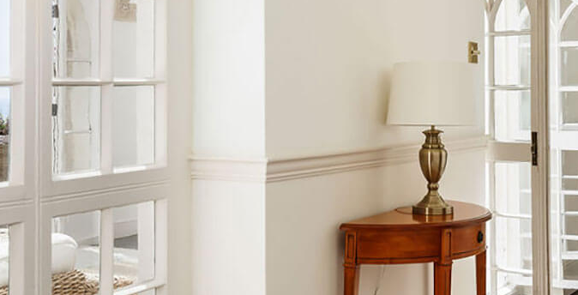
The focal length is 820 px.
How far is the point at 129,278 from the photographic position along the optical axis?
9.01 feet

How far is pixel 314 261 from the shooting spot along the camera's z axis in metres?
3.00

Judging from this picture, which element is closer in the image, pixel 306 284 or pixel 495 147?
pixel 306 284

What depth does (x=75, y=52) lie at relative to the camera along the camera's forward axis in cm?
254

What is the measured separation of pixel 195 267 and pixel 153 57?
2.43 feet

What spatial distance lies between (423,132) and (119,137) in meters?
1.31

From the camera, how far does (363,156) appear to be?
325 cm

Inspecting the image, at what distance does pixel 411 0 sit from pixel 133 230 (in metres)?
1.60

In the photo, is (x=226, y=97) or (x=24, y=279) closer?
(x=24, y=279)

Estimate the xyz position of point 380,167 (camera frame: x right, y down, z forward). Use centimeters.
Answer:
(38, 8, 341)

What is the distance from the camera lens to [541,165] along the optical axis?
416 centimetres

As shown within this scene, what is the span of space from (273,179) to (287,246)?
252 mm

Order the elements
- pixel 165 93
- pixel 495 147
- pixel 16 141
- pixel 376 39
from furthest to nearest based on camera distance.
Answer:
pixel 495 147 > pixel 376 39 > pixel 165 93 > pixel 16 141

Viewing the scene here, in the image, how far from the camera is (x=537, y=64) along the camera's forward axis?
412 cm

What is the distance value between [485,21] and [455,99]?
1552mm

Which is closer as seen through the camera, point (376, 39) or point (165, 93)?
point (165, 93)

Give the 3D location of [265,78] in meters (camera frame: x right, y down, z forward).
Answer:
(-0.08, -0.23, 2.74)

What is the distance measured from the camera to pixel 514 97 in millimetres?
4520

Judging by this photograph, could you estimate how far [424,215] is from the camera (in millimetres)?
3200

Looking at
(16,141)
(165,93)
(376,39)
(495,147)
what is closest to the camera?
(16,141)

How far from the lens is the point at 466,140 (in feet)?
13.1

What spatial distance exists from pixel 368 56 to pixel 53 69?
131 centimetres

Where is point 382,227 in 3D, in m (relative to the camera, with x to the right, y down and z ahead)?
(0.34, 0.29, 3.01)
